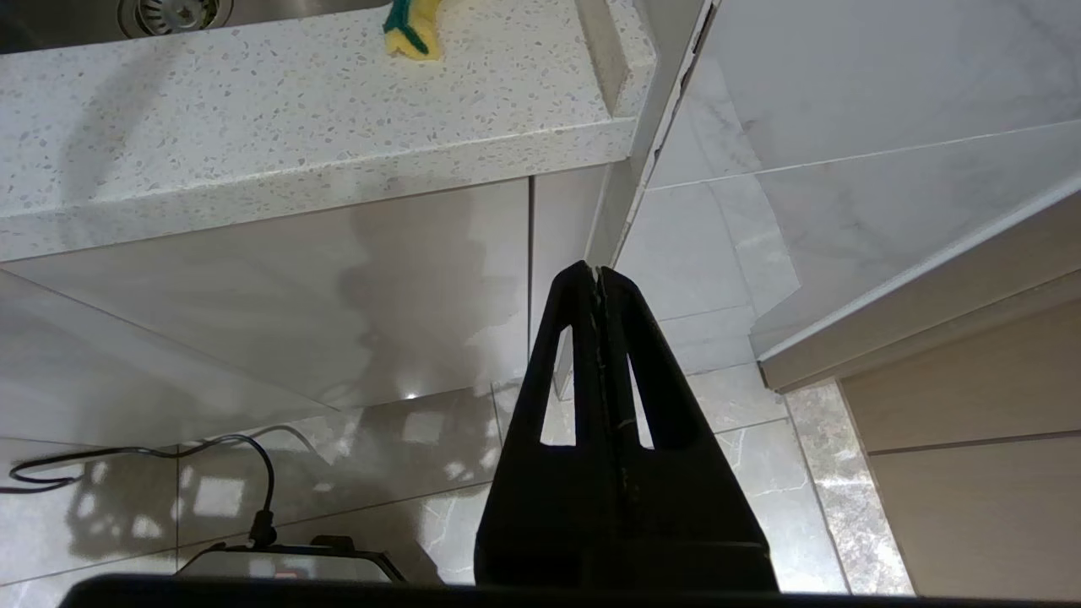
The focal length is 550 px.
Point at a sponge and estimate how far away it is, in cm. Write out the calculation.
Position in the image: (407, 28)
Opposite edges: (383, 29), (436, 29)
Apparent span = 436 - 383 = 53 px
Actual span ~ 2.8 cm
Depth = focal length * actual span / apparent span = 550 * 2.8 / 53 = 29.1 cm
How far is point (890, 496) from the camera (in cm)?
106.5
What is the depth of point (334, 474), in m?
1.013
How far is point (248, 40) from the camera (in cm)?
30.2
